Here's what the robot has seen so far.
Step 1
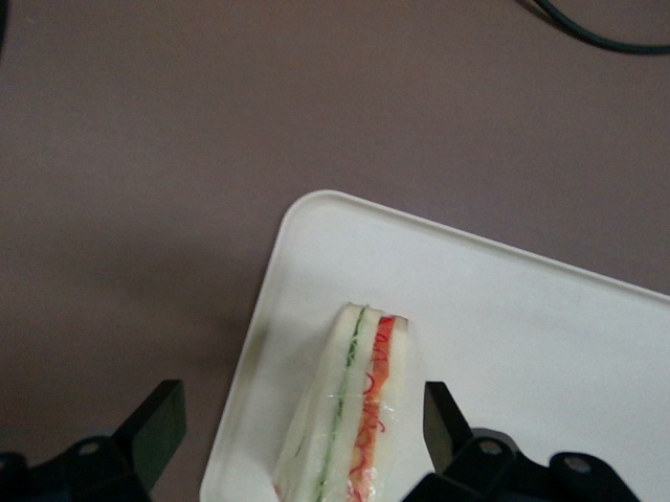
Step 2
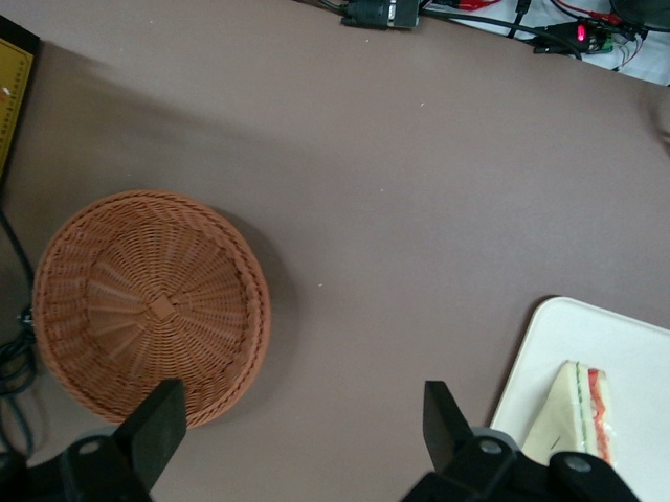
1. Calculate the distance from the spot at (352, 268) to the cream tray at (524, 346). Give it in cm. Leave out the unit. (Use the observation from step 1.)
14.5
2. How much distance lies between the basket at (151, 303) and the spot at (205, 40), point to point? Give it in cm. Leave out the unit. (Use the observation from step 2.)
33.8
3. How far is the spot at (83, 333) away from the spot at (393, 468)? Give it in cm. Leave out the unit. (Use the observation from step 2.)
44.0
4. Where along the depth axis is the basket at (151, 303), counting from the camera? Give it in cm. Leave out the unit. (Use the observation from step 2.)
51.7
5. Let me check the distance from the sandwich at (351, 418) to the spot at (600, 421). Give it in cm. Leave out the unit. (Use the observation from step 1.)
20.9
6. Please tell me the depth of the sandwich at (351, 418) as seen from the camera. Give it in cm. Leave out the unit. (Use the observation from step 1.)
23.8
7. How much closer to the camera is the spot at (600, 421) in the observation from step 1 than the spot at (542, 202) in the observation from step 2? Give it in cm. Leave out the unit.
18.2
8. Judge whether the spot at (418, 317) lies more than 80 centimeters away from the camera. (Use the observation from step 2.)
nope
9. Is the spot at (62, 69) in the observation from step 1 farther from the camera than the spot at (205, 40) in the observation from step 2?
nope
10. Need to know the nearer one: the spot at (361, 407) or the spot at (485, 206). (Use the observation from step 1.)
spot at (361, 407)
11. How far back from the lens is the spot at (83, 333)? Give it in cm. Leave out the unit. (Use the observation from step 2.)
52.2
